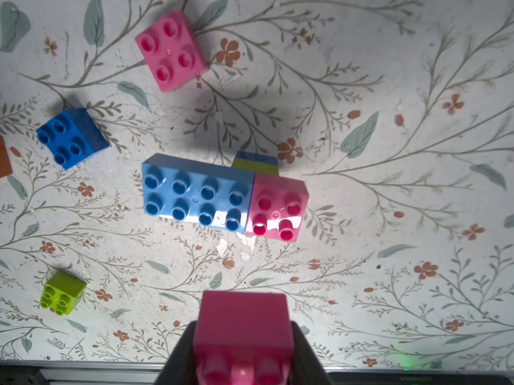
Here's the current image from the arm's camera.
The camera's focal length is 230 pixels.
- After turning the printed photo 360 degrees, which side of the pink square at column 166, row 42 is the dark blue lego brick at column 70, row 135 on, right or left?
- Left.
- Moving the pink brick at column 242, row 339 and the dark blue lego brick at column 70, row 135 only sideways so that one eclipses the other as seen from the camera, which gets eclipsed, the pink brick at column 242, row 339 or the dark blue lego brick at column 70, row 135?
- The dark blue lego brick.
- Working up from the photo's lower edge, would the pink brick at column 242, row 339 be met sooner than the pink square?
- Yes.
- Suppose a depth-based mist overlay is applied to the picture. Which of the dark blue lego brick at column 70, row 135 or the pink brick at column 242, row 339 would be hidden more by the mist?
- The dark blue lego brick.
- In standard pixel coordinates, does the pink square have a smaller x-coordinate than the dark blue lego brick at column 70, row 135?
- No.
- If you read the image row by row starting at the bottom edge, which of the dark blue lego brick at column 70, row 135 or the pink brick at column 242, row 339 comes up first?
- The pink brick.
